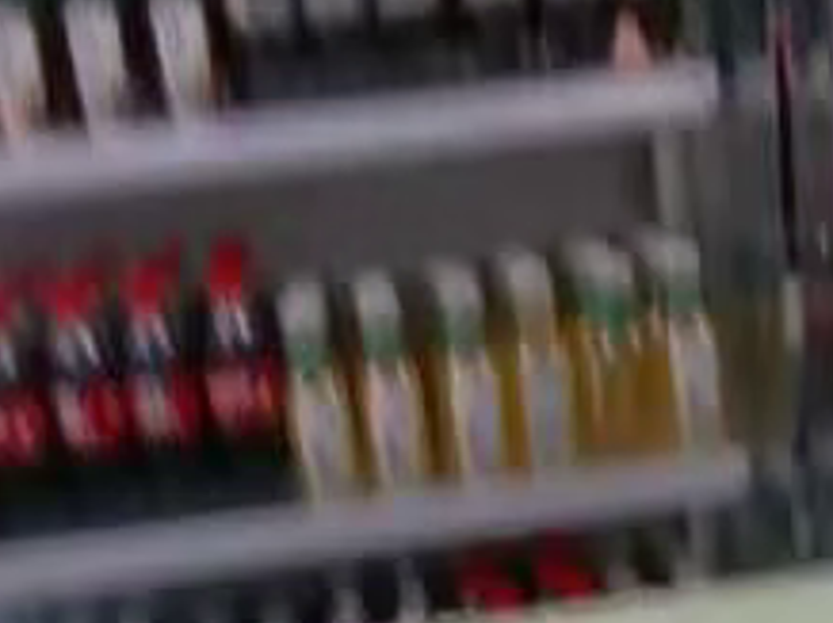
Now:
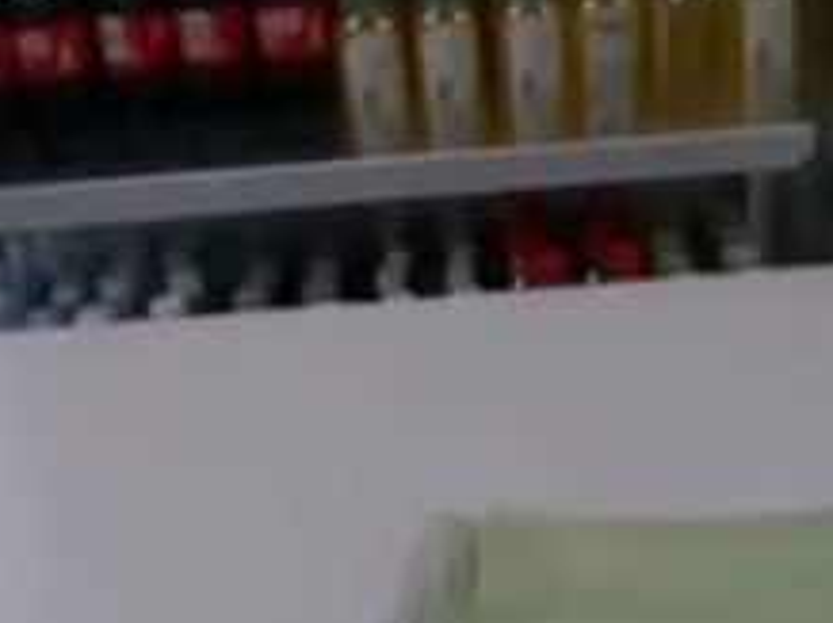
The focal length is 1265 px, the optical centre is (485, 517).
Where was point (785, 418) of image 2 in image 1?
out of view
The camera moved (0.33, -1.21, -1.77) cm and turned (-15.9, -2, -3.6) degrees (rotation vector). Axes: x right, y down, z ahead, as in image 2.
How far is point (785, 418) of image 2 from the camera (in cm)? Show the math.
Match in image 1: out of view, so can't triangulate
Estimated depth ≈ 53.6 cm
